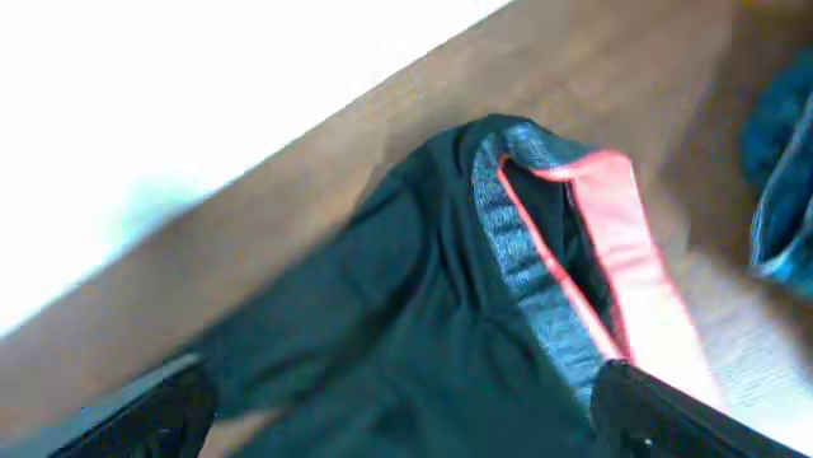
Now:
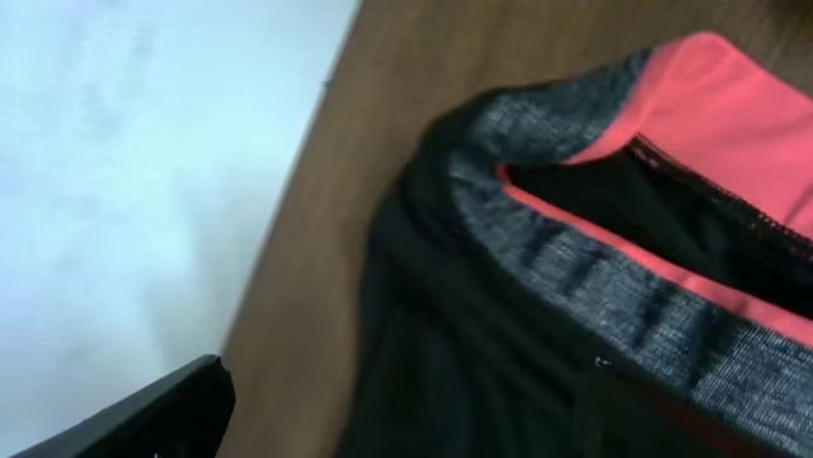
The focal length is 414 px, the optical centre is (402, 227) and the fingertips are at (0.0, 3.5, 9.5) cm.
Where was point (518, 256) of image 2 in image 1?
[484, 203]
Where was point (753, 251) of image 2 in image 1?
[582, 262]
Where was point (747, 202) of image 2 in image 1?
[593, 240]
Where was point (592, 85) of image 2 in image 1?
[568, 146]
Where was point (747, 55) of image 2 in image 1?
[635, 179]
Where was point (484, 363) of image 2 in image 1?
[438, 242]
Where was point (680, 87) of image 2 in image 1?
[603, 174]
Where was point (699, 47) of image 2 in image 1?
[620, 163]
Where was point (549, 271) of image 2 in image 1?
[493, 219]
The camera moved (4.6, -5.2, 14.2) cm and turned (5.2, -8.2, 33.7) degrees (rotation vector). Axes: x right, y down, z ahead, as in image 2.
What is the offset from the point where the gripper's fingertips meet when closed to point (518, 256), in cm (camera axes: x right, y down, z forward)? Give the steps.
Match in image 1: (484, 203)
Lens distortion: small
Corrected for the turn = (484, 203) rotated by (-5.2, 8.2, -33.7) degrees = (526, 178)
Parallax in y = 178 - 256 = -78 px
Pixels from centre = 178 - 227 = -49 px
Depth = (focal length · move down - pixels from centre · move ahead) / parallax = (414 · (-5.2) - (-49) · 14.2) / (-78) = (-2152.8 - (-695.8)) / (-78) = -1457 / (-78) = 18.7 cm
Right of the camera = (x - centre x) · depth / focal length = (518 - 402) · 18.7 / 414 = 5.2 cm
Down from the camera = (y - centre y) · depth / focal length = (256 - 227) · 18.7 / 414 = 1.3 cm
Offset = (right, down, depth) - fingertips = (5.2, 1.3, 18.7) - (0.0, 3.5, 9.5) = (5.2, -2.2, 9.2) cm
Between the fingers? no
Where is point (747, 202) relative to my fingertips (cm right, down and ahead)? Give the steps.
Match in image 1: (593, 240)
Lens distortion: small
Corrected for the turn = (593, 240) rotated by (-5.2, 8.2, -33.7) degrees = (649, 144)
Parallax in x = 649 - 747 = -98 px
Pixels from centre = 649 - 402 = 247 px
Depth = (focal length · move right - pixels from centre · move ahead) / parallax = (414 · 4.6 - 247 · 14.2) / (-98) = (1904.4 - 3507.4) / (-98) = -1603 / (-98) = 16.4 cm
Right of the camera ≈ 13.9 cm
Down from the camera ≈ -1.0 cm
Offset = (right, down, depth) - fingertips = (13.9, -1.0, 16.4) - (0.0, 3.5, 9.5) = (13.9, -4.5, 6.9) cm
Between the fingers? no
